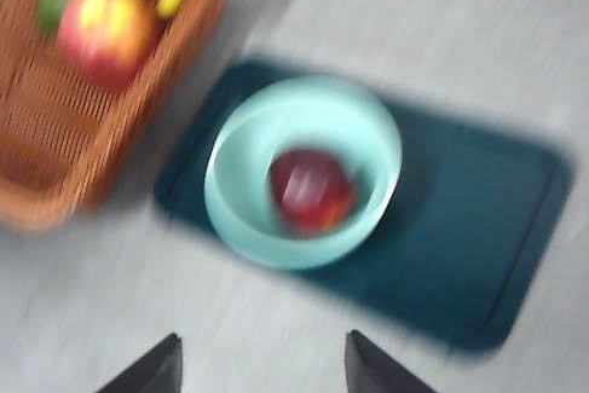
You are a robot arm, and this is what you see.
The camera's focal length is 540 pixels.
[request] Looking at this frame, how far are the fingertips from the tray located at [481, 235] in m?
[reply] Approx. 0.272 m.
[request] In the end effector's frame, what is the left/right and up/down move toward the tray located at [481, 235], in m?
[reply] Right by 0.143 m, then down by 0.066 m.
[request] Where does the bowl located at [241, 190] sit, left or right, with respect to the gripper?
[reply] Left.
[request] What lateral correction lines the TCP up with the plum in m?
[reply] Right by 0.030 m.
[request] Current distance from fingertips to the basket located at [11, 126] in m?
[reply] Approx. 0.423 m.
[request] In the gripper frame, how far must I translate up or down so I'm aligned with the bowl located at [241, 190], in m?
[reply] Down by 0.044 m.
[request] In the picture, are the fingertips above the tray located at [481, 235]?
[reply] No.
